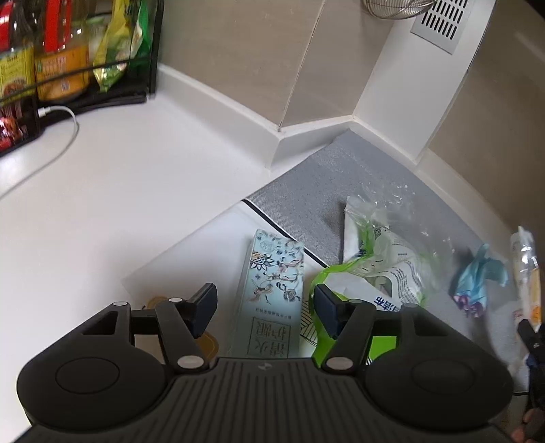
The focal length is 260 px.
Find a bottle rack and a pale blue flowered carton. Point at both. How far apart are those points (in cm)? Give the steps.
Bottle rack: at (131, 90), depth: about 36.4 cm
Pale blue flowered carton: at (267, 305), depth: about 18.1 cm
Difference across the image: about 39.4 cm
Depth difference = 36.4 - 18.1 = 18.3 cm
Distance = sqrt(difference across the image^2 + depth difference^2) = sqrt(39.4^2 + 18.3^2) = 43.4 cm
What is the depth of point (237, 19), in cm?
24.8
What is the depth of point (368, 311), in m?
0.09
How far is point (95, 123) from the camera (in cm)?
31.7
